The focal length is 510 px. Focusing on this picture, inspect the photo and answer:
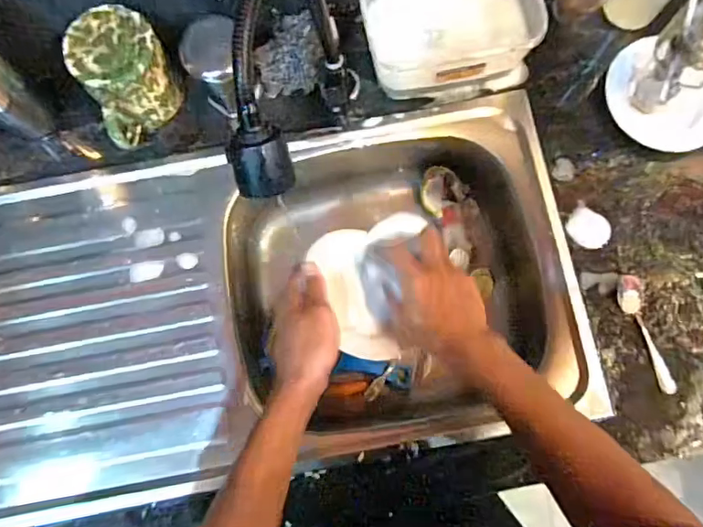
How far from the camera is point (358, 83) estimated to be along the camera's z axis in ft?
2.128

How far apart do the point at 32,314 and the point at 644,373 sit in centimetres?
71.0

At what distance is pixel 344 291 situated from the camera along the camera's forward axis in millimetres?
561

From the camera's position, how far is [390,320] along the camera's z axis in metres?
0.541

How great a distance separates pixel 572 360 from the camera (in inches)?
23.02

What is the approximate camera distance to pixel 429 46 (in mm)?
647

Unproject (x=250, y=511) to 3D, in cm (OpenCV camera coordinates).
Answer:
(-8.4, 20.5, 41.4)

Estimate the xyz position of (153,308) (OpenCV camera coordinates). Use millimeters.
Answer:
(-241, 55, 617)

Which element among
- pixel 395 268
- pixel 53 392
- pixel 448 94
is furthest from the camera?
pixel 448 94

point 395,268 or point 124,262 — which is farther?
point 124,262

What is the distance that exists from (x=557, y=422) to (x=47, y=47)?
684 millimetres

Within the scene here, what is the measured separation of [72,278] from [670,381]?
27.78 inches

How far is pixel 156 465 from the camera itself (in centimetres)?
58.7

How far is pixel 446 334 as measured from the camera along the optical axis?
1.656ft

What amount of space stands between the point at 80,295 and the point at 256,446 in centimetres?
32.6

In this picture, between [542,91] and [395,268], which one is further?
[542,91]

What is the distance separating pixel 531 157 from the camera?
627mm

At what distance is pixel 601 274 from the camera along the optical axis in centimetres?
60.1

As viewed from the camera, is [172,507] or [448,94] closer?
[172,507]

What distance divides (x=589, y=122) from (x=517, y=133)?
89 mm

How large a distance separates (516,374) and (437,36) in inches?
16.53

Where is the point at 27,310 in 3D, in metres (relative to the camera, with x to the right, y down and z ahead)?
(-0.383, 0.056, 0.601)

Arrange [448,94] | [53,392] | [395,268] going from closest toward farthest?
[395,268], [53,392], [448,94]
